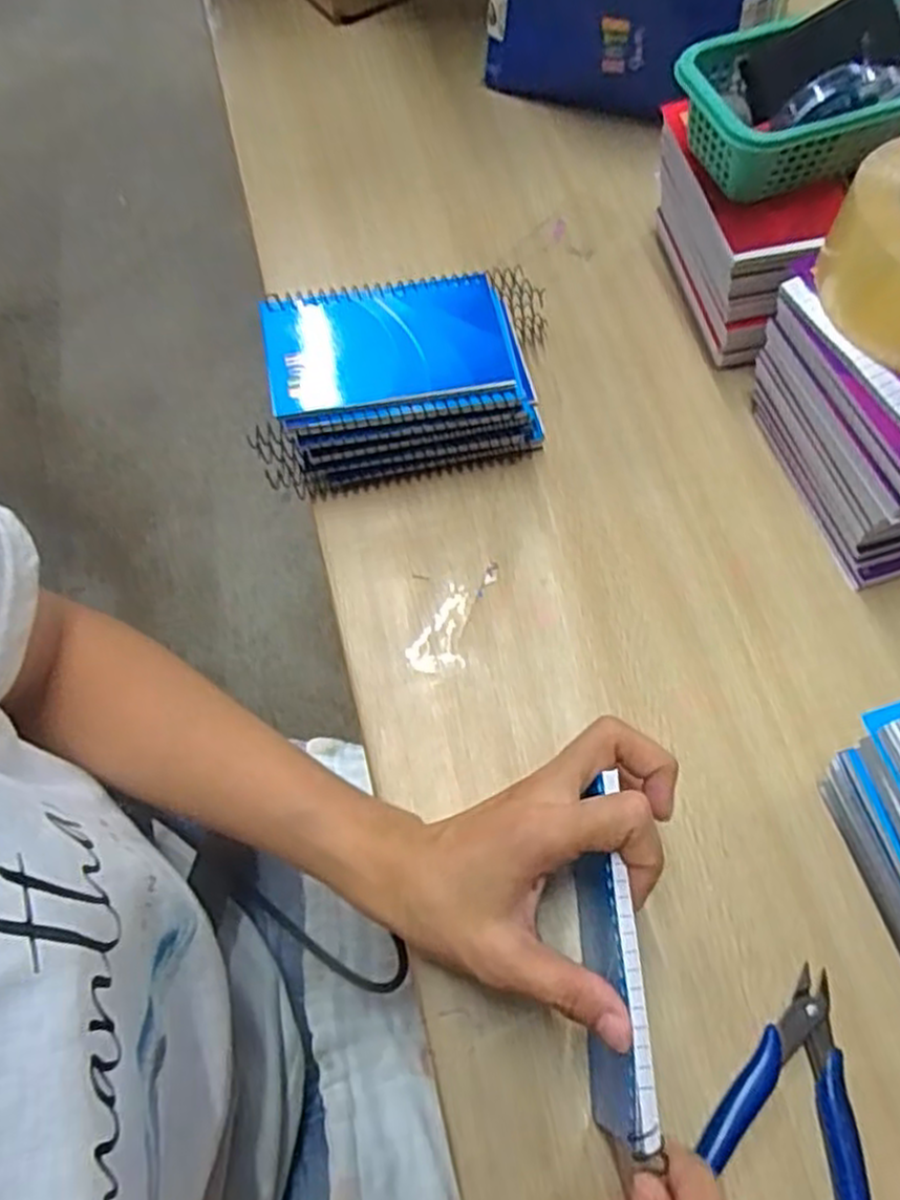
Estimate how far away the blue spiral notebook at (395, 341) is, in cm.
44.5
